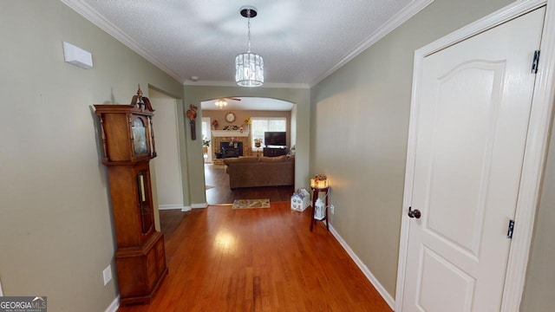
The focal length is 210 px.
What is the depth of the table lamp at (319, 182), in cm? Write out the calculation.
Opposite edges: (310, 181), (328, 181)
True span ≈ 28.0 cm
Apparent span = 328 - 310 = 18 px
Depth = focal length × true span / apparent span = 210 × 28.0 / 18 = 326.7 cm
